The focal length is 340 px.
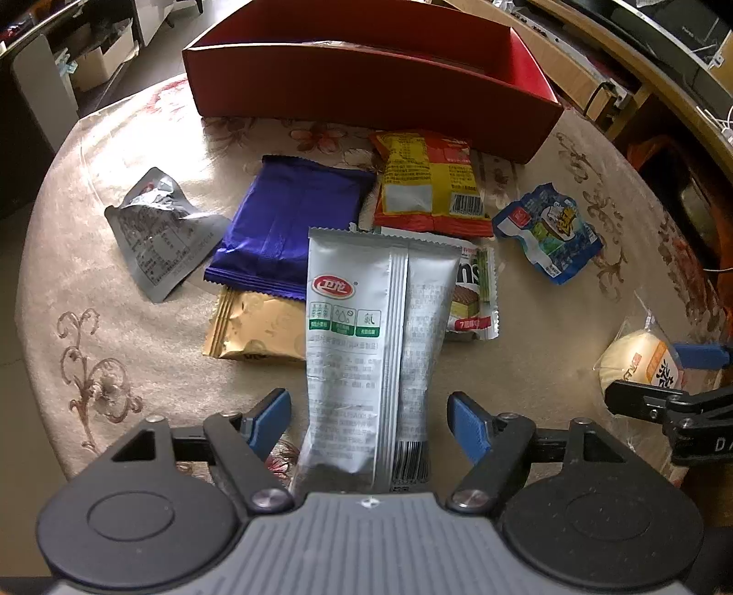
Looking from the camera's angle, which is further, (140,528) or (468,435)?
(468,435)

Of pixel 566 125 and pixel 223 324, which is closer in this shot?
pixel 223 324

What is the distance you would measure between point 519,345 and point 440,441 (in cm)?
7.4

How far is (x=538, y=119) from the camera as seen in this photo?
19.7 cm

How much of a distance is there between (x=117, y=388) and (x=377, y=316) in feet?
0.476

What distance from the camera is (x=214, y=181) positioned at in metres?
0.199

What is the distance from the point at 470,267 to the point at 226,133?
0.670 feet

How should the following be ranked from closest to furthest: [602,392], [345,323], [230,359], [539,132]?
[345,323] < [230,359] < [602,392] < [539,132]

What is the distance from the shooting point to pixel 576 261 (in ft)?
0.668

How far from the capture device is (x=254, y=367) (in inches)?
6.36

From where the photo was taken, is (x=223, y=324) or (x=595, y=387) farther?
(x=595, y=387)

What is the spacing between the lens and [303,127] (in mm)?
227

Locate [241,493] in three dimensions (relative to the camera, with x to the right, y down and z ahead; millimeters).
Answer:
(-27, 37, 61)

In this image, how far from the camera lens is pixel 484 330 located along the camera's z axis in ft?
0.572

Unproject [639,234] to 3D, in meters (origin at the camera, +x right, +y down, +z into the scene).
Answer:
(0.258, -0.080, 0.244)

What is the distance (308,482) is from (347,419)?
0.103 feet

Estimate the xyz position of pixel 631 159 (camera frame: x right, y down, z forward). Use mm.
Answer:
(391, -237, 354)

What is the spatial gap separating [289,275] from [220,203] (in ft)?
0.255

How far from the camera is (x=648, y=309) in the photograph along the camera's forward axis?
213 mm

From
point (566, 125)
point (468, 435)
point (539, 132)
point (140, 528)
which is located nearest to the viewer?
point (140, 528)

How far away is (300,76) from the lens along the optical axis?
0.625 ft

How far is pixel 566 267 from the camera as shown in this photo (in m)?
0.199

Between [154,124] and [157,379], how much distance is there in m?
0.223
